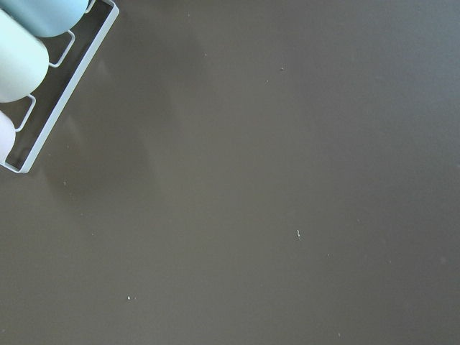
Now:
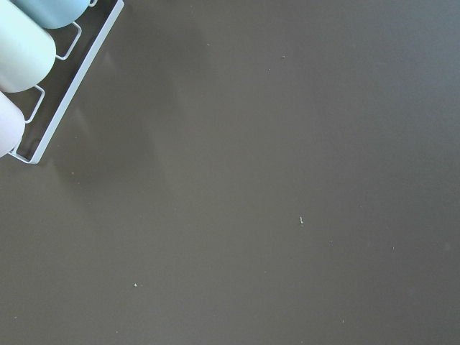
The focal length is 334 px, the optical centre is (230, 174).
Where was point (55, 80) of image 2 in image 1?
[47, 87]
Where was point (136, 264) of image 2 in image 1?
[130, 277]
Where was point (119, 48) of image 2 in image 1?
[114, 56]
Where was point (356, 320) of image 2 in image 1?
[351, 334]
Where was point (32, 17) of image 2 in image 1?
[25, 25]
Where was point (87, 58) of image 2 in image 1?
[80, 65]
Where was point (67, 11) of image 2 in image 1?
[63, 20]
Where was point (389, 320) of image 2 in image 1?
[384, 333]
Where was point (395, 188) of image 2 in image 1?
[391, 202]
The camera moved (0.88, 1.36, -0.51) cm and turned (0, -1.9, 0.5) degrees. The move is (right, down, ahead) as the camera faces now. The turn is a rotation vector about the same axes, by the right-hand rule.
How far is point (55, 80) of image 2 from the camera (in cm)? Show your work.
In image 1: (47, 87)
Lens distortion: small
Without the rotation = (47, 87) rotated by (0, 1.9, -0.5) degrees = (60, 90)
Disparity in y = 90 - 80 = 10 px
Pixels from centre = 90 - 174 = -84 px
Depth = (focal length · move down - pixels from centre · move ahead) / disparity = (334 · 1.36 - (-84) · (-0.51)) / 10 = (454.24 - 42.84) / 10 = 411.4 / 10 = 41.1 cm
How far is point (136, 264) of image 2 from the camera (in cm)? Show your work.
In image 1: (130, 277)
Lens distortion: small
Without the rotation = (130, 277) rotated by (0, 1.9, -0.5) degrees = (143, 277)
Disparity in y = 277 - 264 = 13 px
Pixels from centre = 277 - 174 = 103 px
Depth = (focal length · move down - pixels from centre · move ahead) / disparity = (334 · 1.36 - 103 · (-0.51)) / 13 = (454.24 - (-52.53)) / 13 = 506.77 / 13 = 39.0 cm
